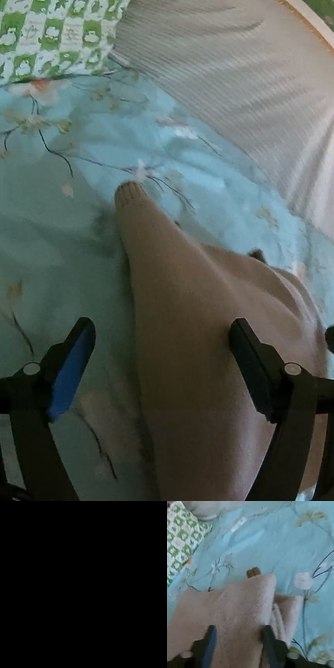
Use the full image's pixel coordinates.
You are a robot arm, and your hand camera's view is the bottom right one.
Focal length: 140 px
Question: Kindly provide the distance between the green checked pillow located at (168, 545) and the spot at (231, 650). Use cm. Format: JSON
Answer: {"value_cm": 48.4}

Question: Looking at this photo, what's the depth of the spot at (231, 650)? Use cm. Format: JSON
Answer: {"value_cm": 13.7}

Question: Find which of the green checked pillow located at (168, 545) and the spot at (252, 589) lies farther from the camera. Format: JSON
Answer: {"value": "green checked pillow located at (168, 545)"}

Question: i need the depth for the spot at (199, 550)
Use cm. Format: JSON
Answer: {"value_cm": 49.9}

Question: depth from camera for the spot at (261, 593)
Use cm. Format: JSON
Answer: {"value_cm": 16.5}

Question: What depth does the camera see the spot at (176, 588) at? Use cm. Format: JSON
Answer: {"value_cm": 44.4}

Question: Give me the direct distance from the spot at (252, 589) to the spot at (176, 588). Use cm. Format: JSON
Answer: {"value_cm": 37.3}

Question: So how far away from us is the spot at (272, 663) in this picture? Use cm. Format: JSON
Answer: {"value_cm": 8.2}

